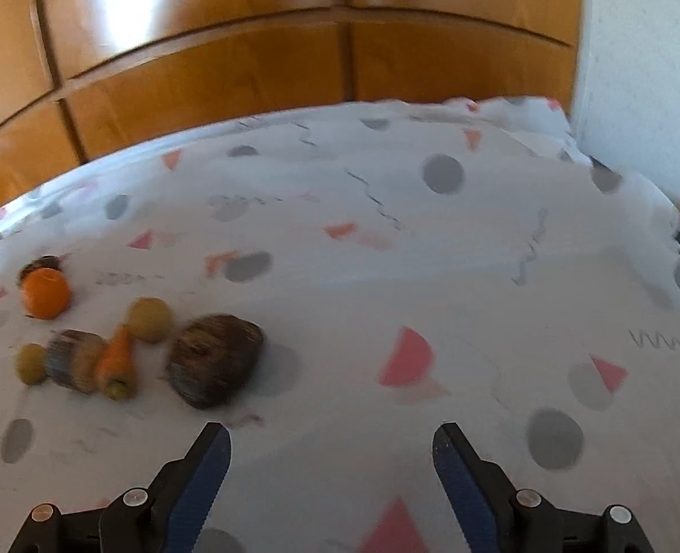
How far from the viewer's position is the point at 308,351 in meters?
0.162

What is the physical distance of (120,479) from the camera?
0.109 metres

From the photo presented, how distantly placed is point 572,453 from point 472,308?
0.299ft

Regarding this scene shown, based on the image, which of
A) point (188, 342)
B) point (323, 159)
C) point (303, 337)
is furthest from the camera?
point (323, 159)

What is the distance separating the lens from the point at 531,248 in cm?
21.1

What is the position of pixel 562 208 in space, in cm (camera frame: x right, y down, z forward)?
(16.3, -5.7, 21.7)

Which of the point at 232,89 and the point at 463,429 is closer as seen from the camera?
the point at 463,429

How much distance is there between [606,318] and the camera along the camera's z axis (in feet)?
0.547

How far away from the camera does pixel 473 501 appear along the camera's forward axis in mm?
68

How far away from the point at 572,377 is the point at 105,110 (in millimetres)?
547

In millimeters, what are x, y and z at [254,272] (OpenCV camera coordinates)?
(-51, -3, 208)

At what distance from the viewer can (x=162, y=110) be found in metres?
0.375

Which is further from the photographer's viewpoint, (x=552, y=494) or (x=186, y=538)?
(x=552, y=494)

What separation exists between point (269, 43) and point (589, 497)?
49.2 centimetres

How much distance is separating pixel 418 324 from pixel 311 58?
0.370m

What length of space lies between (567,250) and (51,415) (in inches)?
13.46

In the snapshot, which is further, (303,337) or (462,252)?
(462,252)

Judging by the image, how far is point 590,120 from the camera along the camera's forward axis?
1.382ft

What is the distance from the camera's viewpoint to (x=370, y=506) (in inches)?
4.09

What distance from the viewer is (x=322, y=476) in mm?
114

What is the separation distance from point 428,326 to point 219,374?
102 mm

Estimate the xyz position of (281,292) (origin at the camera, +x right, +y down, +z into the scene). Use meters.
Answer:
(-0.033, 0.009, 0.193)

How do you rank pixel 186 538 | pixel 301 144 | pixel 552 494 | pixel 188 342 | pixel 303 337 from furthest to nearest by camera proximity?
1. pixel 301 144
2. pixel 303 337
3. pixel 188 342
4. pixel 552 494
5. pixel 186 538
